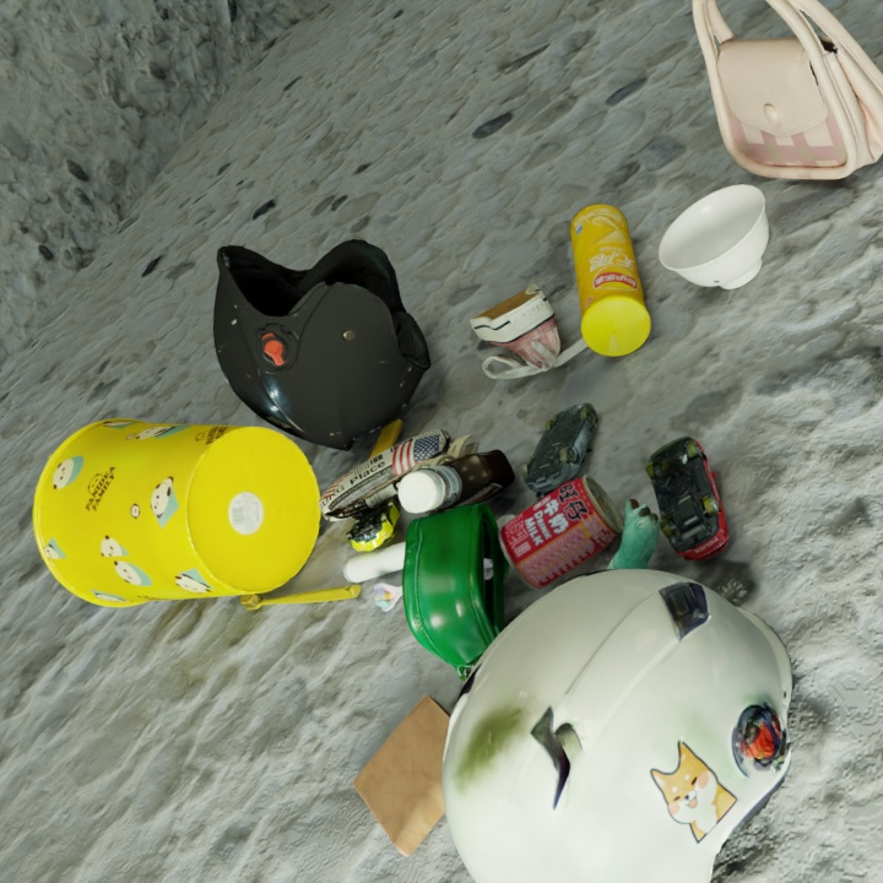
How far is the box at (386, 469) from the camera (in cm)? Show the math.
Edge pixels: (322, 515), (449, 433)
True size ≈ 16.6 cm
Size in pixels = √((449 − 322)² + (515 − 433)²) = 151 px
Focal length ≈ 1130 px
Distance from the camera = focal length × true size ÷ size in pixels = 1130 × 16.6 ÷ 151 = 124.2 cm
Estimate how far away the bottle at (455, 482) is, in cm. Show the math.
Edge pixels: (397, 496), (512, 467)
True size ≈ 11.0 cm
Size in pixels = √((512 − 397)² + (496 − 467)²) = 119 px
Distance from the camera = focal length × true size ÷ size in pixels = 1130 × 11.0 ÷ 119 = 104.5 cm
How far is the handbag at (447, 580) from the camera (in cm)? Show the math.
Edge pixels: (462, 505), (462, 679)
True size ≈ 14.9 cm
Size in pixels = 679 − 505 = 174 px
Distance from the camera = focal length × true size ÷ size in pixels = 1130 × 14.9 ÷ 174 = 96.8 cm
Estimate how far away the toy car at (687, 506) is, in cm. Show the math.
Edge pixels: (675, 439), (706, 560)
True size ≈ 10.3 cm
Size in pixels = √((706 − 675)² + (560 − 439)²) = 125 px
Distance from the camera = focal length × true size ÷ size in pixels = 1130 × 10.3 ÷ 125 = 93.1 cm
